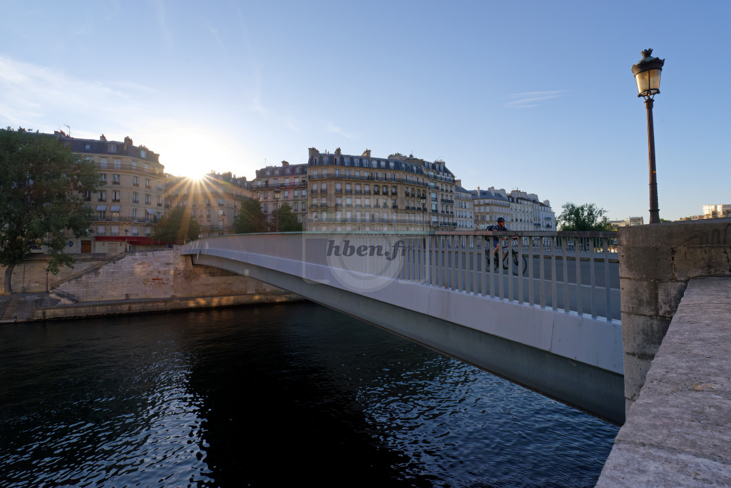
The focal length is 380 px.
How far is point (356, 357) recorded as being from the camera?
682 inches

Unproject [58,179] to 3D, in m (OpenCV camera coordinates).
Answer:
(-26.94, -5.61, 33.75)

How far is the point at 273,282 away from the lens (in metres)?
14.8

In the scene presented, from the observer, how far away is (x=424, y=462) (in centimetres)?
913

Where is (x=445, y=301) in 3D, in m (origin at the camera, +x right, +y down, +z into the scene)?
(1.19, 0.86, 5.73)

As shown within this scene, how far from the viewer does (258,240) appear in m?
15.6

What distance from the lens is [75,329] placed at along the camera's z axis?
2362cm

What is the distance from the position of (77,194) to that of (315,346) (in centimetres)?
4401

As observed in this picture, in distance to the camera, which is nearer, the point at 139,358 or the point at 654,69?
the point at 654,69

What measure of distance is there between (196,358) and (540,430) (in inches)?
569

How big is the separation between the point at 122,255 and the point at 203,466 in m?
28.5

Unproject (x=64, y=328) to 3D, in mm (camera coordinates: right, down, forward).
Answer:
(-18576, 5244, 23781)

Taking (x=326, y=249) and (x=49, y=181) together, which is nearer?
(x=326, y=249)

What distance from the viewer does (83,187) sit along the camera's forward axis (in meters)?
36.9

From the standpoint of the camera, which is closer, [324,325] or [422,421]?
[422,421]

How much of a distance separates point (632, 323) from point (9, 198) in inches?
1694

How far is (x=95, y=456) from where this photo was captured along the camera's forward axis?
9766 mm

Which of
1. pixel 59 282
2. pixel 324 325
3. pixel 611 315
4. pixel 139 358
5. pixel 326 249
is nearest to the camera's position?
pixel 611 315

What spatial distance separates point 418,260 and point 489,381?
31.8 feet

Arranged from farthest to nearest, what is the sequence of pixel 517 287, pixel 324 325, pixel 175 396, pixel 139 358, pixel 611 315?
1. pixel 324 325
2. pixel 139 358
3. pixel 175 396
4. pixel 517 287
5. pixel 611 315

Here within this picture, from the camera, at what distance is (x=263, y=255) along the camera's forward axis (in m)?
14.5

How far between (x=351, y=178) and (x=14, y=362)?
151 ft

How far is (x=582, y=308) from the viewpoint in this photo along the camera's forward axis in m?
4.23
